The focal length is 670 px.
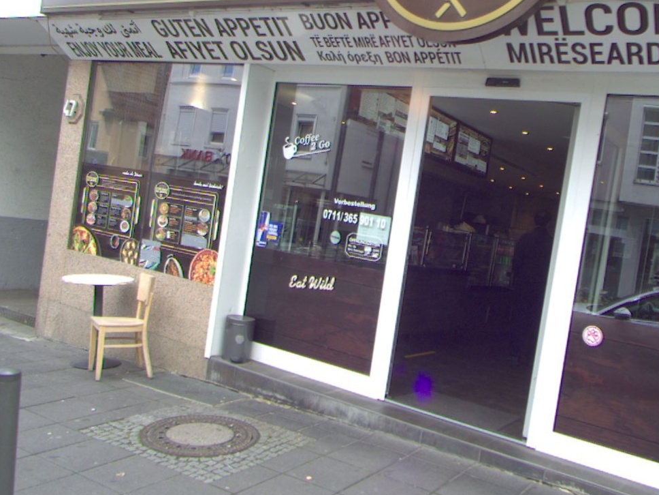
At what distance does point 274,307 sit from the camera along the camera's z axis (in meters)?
5.85

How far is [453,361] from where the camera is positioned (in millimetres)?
7074

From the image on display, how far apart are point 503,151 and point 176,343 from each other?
5272mm

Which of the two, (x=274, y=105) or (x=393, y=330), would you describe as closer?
(x=393, y=330)

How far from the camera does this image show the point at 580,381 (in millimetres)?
4278

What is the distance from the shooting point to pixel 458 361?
7226 millimetres

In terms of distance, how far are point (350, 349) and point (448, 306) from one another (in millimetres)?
3489

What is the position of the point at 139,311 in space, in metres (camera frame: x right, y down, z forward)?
(-1.67, 0.55, 6.13)

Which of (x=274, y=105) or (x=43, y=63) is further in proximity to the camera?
(x=43, y=63)

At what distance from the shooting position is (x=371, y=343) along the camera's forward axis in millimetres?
5281

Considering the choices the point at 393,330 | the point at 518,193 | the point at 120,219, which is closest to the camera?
the point at 393,330

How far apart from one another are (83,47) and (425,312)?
458cm

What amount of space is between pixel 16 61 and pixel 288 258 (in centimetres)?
597

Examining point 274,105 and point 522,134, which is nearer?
point 274,105

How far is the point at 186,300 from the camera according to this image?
607 centimetres

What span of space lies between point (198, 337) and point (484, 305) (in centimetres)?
495

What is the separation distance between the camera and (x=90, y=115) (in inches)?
279

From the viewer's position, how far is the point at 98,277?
6.46 m

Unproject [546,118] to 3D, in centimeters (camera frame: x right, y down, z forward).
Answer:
(216, -124, 653)

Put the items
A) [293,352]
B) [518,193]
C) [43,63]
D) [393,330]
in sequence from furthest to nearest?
[518,193]
[43,63]
[293,352]
[393,330]

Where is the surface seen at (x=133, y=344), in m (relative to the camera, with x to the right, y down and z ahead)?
(-1.81, 0.87, 6.45)

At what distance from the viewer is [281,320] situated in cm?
579

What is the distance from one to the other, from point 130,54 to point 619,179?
4.56 meters
